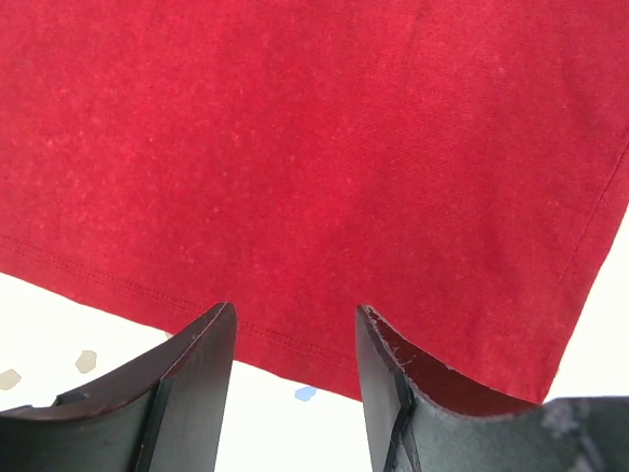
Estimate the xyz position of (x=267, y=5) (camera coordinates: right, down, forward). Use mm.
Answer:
(-25, -121, 221)

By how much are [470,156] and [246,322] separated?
154 mm

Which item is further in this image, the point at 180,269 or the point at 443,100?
the point at 180,269

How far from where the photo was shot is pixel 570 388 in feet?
0.721

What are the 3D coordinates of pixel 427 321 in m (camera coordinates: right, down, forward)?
(0.061, 0.047, 0.228)

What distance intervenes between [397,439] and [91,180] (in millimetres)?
241

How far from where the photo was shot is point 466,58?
0.208 metres

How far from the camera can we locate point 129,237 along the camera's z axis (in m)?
0.252

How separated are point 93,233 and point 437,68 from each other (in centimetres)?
21.8

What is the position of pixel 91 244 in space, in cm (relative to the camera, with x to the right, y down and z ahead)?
(-13.7, 0.5, 25.7)

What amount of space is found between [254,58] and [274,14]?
0.080 ft

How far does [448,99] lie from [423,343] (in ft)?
0.424

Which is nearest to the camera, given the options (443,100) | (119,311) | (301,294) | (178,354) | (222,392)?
(178,354)

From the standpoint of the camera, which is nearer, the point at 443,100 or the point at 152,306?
the point at 443,100

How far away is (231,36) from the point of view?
0.744ft

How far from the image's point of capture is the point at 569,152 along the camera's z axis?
0.673 feet

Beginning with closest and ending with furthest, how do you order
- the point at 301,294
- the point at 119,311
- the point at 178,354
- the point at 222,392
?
1. the point at 178,354
2. the point at 222,392
3. the point at 301,294
4. the point at 119,311

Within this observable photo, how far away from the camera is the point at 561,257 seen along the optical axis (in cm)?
21.1

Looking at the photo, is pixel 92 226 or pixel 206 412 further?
pixel 92 226

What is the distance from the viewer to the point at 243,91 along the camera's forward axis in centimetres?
22.9

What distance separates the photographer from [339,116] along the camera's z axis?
0.222 meters

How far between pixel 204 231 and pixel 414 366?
0.587 ft

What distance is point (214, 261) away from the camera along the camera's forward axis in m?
0.244
